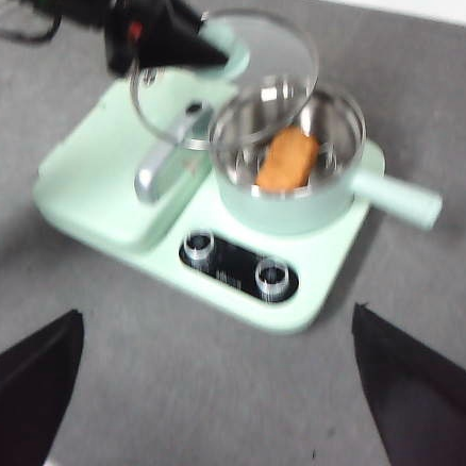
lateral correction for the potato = right
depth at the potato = 46 centimeters
